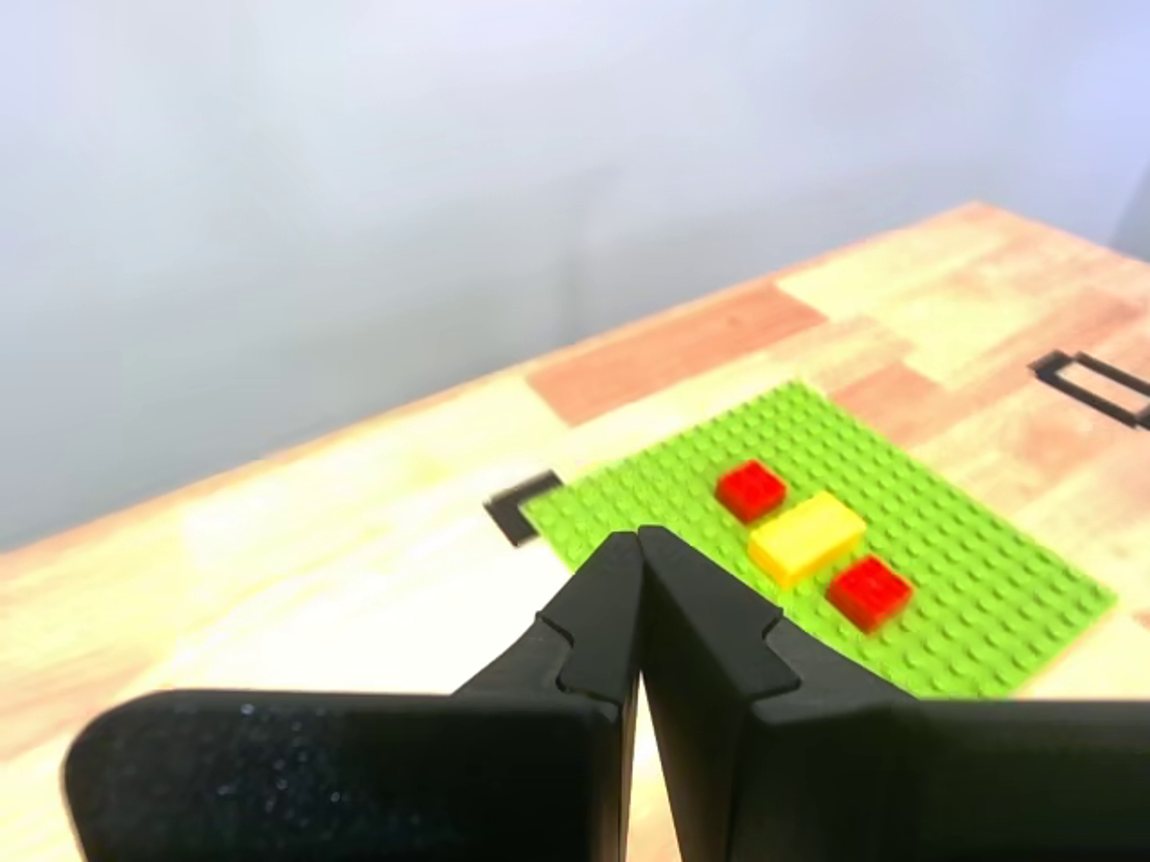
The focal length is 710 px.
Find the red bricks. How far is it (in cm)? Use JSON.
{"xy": [750, 485], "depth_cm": 44.4}
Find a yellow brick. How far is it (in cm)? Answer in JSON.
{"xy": [804, 536], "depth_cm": 41.4}
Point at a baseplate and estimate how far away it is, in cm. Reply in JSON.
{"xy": [960, 532], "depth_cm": 44.3}
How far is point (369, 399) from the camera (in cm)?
116.7
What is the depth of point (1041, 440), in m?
0.51
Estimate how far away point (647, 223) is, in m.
1.27
